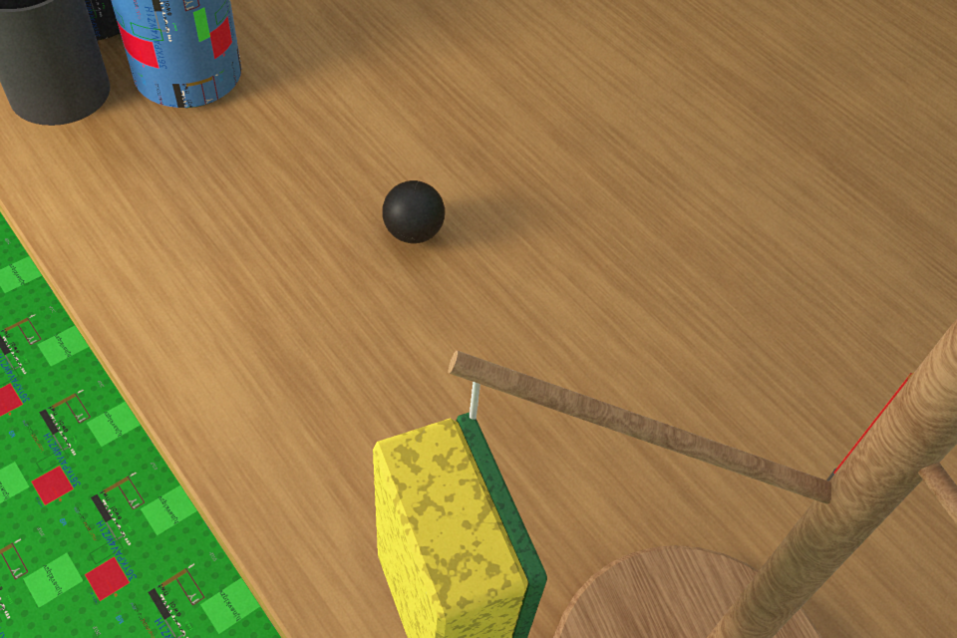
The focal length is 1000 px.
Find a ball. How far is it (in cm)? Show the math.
Location: (413, 211)
Opposite edges: (382, 211), (444, 211)
Size in pixels = 444 - 382 = 62 px
Physical size ≈ 4.1 cm
Depth = focal length · physical size / size in pixels = 1000 · 4.1 / 62 = 66.1 cm
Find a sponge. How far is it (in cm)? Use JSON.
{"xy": [453, 535], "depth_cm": 30.6}
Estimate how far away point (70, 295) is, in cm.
65.0
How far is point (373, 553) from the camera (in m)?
0.562
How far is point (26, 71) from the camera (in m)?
0.694
